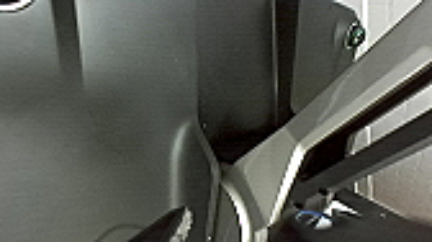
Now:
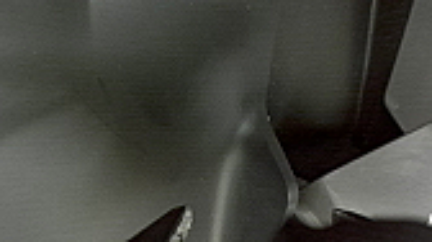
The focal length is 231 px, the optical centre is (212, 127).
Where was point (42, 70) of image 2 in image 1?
[55, 106]
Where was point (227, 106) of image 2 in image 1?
[169, 119]
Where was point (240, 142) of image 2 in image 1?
[180, 142]
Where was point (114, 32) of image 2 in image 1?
[94, 82]
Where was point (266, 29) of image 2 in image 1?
[189, 70]
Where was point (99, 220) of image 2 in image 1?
[89, 196]
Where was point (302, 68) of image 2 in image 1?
[226, 89]
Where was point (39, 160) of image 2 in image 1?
[53, 158]
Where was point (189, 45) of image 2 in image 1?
[139, 84]
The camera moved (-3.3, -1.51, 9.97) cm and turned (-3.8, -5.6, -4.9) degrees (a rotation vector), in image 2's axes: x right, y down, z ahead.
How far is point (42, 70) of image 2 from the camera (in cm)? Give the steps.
Match in image 1: (55, 106)
Lens distortion: small
Corrected for the turn = (55, 106) rotated by (3.8, 5.6, 4.9) degrees = (88, 80)
Shift in x = 88 - 42 = 46 px
Pixels from centre = 88 - 212 = -124 px
Depth = (focal length · move right - pixels from centre · move ahead) / shift = (231 · (-3.3) - (-124) · 9.97) / 46 = (-762.3 - (-1236.28)) / 46 = 473.98 / 46 = 10.3 cm
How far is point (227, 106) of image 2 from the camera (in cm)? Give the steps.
Match in image 1: (169, 119)
Lens distortion: small
Corrected for the turn = (169, 119) rotated by (3.8, 5.6, 4.9) degrees = (193, 101)
Shift in x = 193 - 227 = -34 px
Pixels from centre = 193 - 212 = -19 px
Depth = (focal length · move right - pixels from centre · move ahead) / shift = (231 · (-3.3) - (-19) · 9.97) / (-34) = (-762.3 - (-189.43)) / (-34) = -572.87 / (-34) = 16.8 cm
